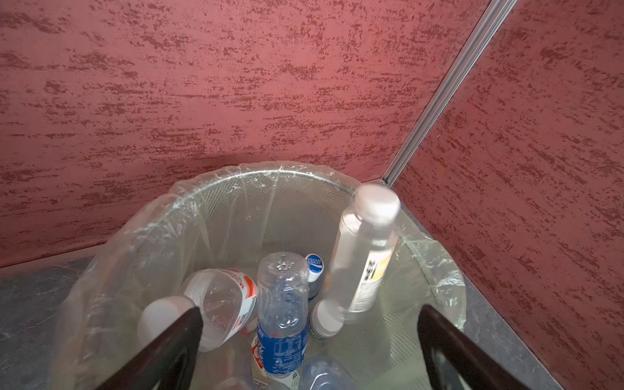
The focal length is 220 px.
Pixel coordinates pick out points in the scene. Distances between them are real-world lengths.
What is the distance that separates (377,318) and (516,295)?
543mm

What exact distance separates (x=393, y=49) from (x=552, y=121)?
360 millimetres

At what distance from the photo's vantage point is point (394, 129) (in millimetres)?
639

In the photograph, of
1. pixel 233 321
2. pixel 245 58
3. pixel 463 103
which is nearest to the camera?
pixel 233 321

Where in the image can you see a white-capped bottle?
(368, 256)

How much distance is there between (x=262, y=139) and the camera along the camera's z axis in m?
0.432

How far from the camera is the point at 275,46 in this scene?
32.3 centimetres

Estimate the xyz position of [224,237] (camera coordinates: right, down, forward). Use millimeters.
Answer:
(-99, 47, 255)

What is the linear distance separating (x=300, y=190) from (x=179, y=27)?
0.757 ft

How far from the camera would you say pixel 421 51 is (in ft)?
1.554

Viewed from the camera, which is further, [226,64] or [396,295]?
[226,64]

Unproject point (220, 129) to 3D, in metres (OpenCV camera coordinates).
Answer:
(-0.153, -0.103, 0.375)

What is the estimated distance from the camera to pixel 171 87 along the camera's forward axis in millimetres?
299

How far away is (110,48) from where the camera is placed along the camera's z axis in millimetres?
245

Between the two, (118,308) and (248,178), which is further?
(248,178)

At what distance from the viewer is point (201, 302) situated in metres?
0.201

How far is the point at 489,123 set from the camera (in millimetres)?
542

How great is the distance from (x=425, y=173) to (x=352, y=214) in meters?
0.614
